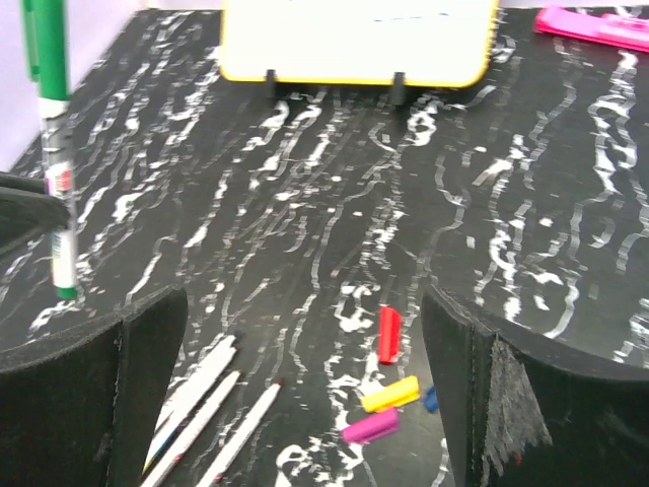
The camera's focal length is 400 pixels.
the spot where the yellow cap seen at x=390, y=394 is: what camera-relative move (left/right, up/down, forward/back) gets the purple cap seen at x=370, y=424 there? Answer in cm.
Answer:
1.5 cm to the right; 1.9 cm up; 0.5 cm forward.
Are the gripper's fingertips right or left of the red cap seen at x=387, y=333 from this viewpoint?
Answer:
Left.
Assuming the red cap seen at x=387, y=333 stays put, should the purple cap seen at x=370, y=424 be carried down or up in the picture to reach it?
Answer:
Up.
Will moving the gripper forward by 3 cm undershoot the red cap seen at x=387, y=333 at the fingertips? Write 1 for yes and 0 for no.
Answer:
1
